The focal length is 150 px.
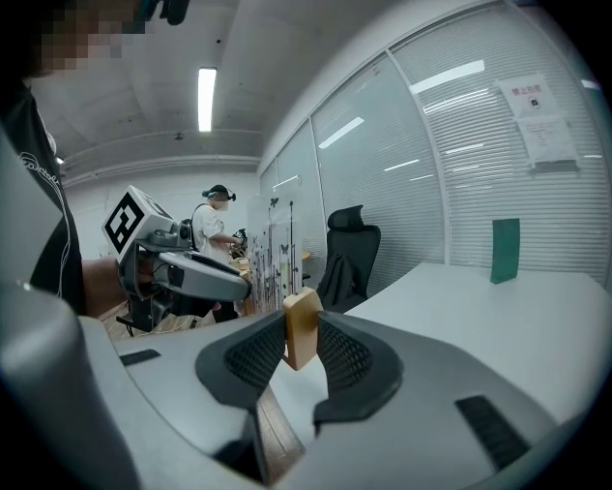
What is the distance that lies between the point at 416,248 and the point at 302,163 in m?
1.649

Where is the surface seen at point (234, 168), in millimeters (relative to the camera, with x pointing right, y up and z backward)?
(-1756, 1883, -3108)

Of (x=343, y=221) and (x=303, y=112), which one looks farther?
(x=303, y=112)

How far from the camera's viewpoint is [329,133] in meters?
1.273

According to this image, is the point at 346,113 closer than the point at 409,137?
No

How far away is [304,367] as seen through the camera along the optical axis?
263 millimetres

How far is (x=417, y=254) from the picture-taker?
0.827 m

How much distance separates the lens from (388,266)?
3.372 ft

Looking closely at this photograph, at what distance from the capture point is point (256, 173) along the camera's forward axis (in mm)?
3372

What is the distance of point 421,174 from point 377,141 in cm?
42.6

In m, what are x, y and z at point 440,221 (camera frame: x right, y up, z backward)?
(0.790, 0.135, -0.673)

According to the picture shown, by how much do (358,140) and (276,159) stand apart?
182.1 centimetres

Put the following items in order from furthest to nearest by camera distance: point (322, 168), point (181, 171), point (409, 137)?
point (181, 171)
point (322, 168)
point (409, 137)

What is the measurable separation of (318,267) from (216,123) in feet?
12.049

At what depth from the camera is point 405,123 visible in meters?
0.681

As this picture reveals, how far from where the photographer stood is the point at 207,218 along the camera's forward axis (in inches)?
46.51

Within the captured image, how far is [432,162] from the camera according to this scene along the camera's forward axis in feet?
2.068

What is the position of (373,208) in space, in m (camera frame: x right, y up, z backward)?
(0.530, 0.283, -1.062)

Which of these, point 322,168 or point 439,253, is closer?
point 439,253

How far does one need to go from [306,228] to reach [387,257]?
1149 mm

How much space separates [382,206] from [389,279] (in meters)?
0.558

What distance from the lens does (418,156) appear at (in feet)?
2.275

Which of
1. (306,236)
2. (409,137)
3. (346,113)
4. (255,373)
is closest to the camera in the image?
(255,373)
